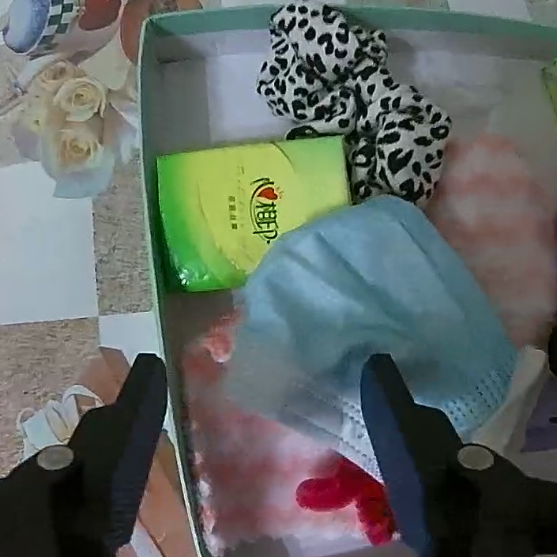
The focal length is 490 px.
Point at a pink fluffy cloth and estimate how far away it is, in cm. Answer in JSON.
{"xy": [499, 220], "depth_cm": 15.3}
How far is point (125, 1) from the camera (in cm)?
21.1
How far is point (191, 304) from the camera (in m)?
0.176
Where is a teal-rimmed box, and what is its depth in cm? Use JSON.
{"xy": [147, 111], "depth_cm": 17.0}
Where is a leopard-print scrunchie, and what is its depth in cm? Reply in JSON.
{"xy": [341, 95], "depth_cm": 17.4}
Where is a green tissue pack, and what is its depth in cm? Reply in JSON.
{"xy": [238, 213], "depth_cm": 15.6}
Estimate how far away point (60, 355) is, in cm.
17.2
